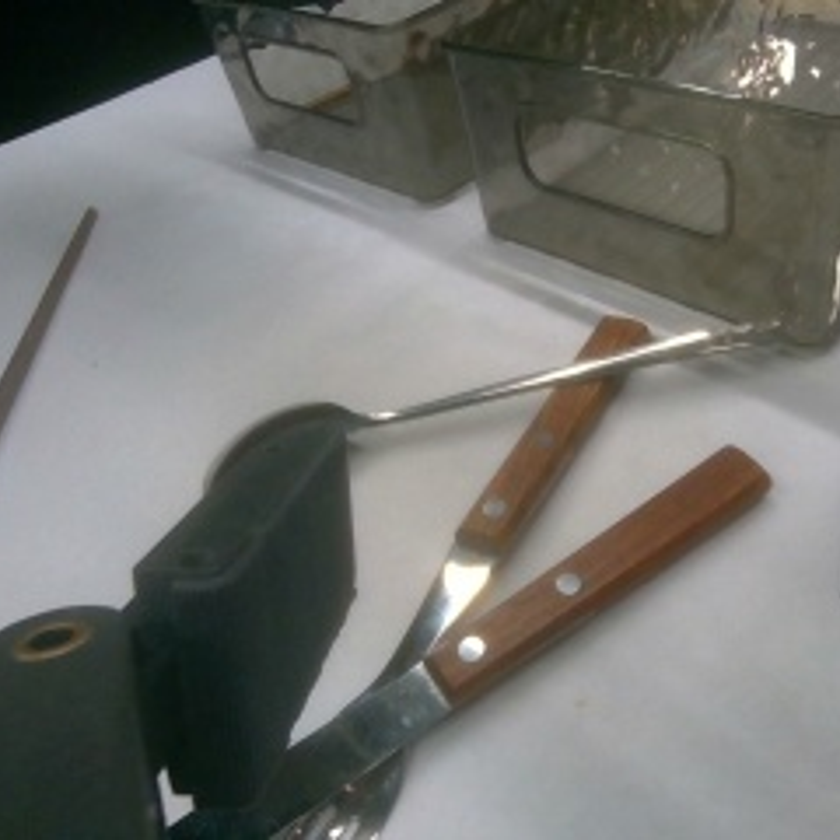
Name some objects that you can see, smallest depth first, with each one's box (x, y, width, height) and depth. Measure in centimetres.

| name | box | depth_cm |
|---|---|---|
| wooden handled knife | [172, 448, 598, 392] | 16.8 |
| clear gray plastic bin | [200, 0, 304, 203] | 31.5 |

